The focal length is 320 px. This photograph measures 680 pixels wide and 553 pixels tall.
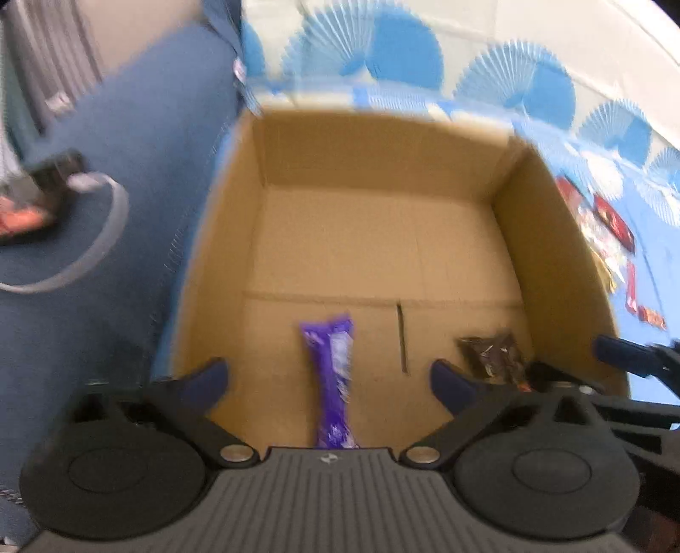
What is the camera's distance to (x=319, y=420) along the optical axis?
22.2cm

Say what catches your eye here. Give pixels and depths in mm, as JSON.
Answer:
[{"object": "open cardboard box", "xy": [374, 153], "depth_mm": 276}, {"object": "dark brown packet", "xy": [493, 357], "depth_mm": 233}, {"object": "purple snack packet", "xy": [333, 383], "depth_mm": 219}]

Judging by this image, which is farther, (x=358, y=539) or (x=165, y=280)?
(x=165, y=280)

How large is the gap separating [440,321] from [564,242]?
13.3 cm

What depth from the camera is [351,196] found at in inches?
12.50

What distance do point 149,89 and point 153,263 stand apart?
0.649 feet

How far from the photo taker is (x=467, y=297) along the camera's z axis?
274 millimetres

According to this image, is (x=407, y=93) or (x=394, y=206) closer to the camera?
(x=394, y=206)

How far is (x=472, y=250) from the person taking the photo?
0.979 ft

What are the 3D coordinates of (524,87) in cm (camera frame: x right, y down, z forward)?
(34.3, -35.1, 40.6)

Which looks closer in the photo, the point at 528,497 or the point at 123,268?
the point at 528,497

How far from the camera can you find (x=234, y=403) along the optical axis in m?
0.23

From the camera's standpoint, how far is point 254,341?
9.91 inches

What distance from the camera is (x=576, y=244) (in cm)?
20.2

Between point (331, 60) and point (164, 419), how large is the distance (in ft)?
1.71

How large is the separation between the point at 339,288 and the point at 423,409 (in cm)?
12.4

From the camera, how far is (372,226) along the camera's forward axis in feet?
1.00

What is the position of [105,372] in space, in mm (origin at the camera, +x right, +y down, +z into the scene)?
(-155, 60, 170)
